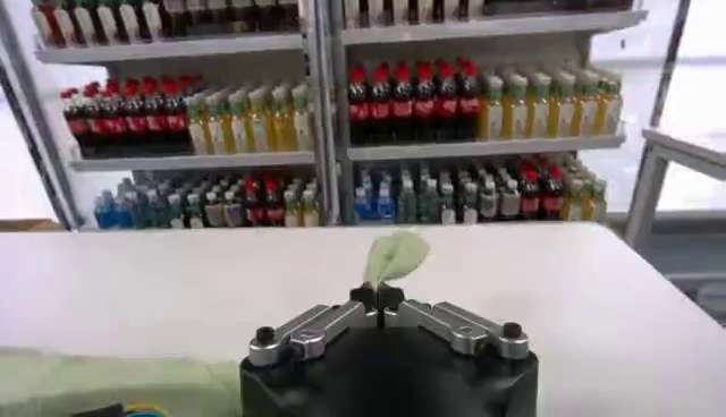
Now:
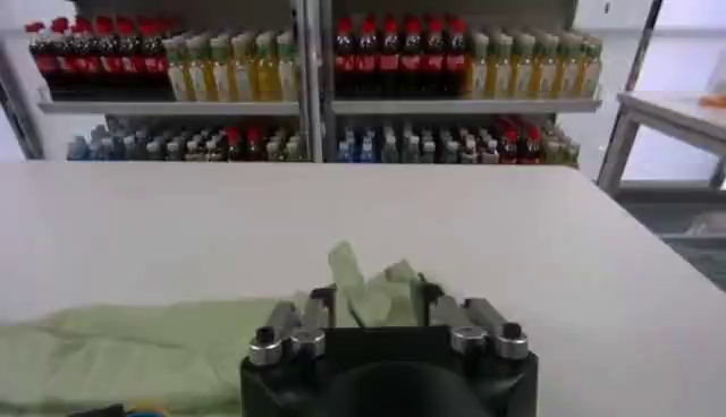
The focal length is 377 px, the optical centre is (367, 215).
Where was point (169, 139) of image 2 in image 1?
[190, 191]
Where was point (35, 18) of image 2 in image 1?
[70, 85]
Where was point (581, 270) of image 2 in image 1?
[620, 355]
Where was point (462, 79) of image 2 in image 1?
[477, 122]
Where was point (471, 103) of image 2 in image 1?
[488, 145]
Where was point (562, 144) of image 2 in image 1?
[586, 181]
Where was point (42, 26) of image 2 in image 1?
[76, 91]
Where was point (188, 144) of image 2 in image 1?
[208, 195]
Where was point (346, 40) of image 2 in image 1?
[359, 89]
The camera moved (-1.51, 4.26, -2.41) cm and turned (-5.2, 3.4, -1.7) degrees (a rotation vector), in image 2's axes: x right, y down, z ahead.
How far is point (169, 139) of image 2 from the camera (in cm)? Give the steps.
Same point in image 1: (190, 191)
Lens distortion: small
Corrected for the turn = (190, 191) rotated by (5.2, -3.4, 1.7) degrees = (161, 149)
Disparity in y = 149 − 139 = 10 px
Pixels from centre = 149 − 215 = -66 px
Depth = (focal length × move down − pixels from centre × move ahead) / disparity = (377 × 4.26 − (-66) × (-2.41)) / 10 = (1606.02 − 159.06) / 10 = 1446.96 / 10 = 144.7 cm
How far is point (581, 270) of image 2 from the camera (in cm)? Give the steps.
Same point in image 1: (620, 355)
Lens distortion: small
Corrected for the turn = (620, 355) rotated by (5.2, -3.4, 1.7) degrees = (579, 320)
Disparity in y = 320 − 270 = 50 px
Pixels from centre = 320 − 215 = 105 px
Depth = (focal length × move down − pixels from centre × move ahead) / disparity = (377 × 4.26 − 105 × (-2.41)) / 50 = (1606.02 − (-253.05)) / 50 = 1859.07 / 50 = 37.2 cm
